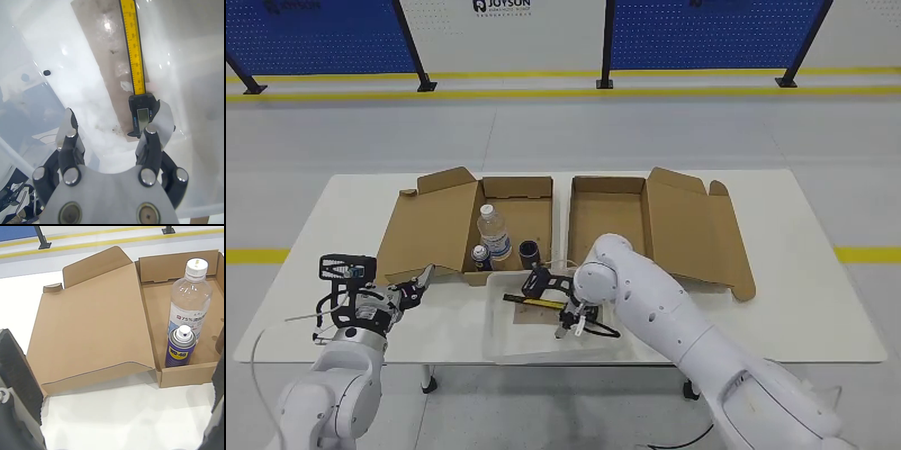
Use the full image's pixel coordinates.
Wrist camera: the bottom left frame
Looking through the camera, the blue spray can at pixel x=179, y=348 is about 320 millimetres away.
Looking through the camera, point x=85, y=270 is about 535 millimetres away.
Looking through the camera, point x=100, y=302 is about 473 millimetres away.
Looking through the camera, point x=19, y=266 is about 2218 millimetres away.
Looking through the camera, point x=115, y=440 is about 336 millimetres away.
